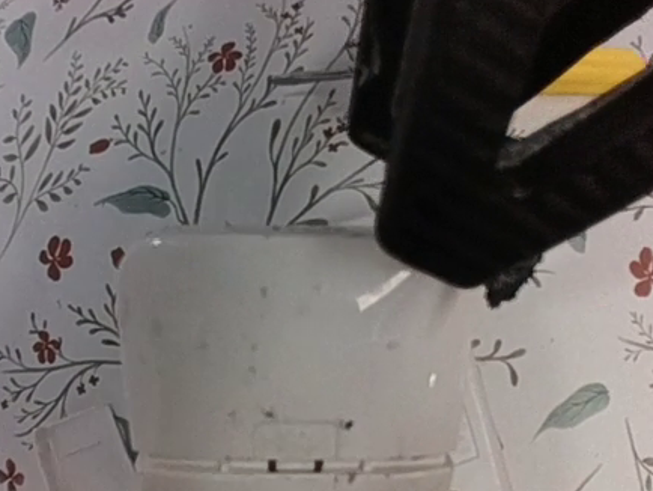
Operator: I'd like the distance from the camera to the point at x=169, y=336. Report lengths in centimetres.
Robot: About 7.2 cm.
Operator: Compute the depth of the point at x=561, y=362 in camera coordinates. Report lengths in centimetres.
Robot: About 16.3 cm.
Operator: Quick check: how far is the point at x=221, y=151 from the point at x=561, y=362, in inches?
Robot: About 5.7 in.
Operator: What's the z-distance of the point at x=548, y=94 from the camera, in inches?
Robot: About 7.2 in.
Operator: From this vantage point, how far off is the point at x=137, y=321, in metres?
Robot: About 0.072 m.
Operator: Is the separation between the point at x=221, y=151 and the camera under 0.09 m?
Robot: No.
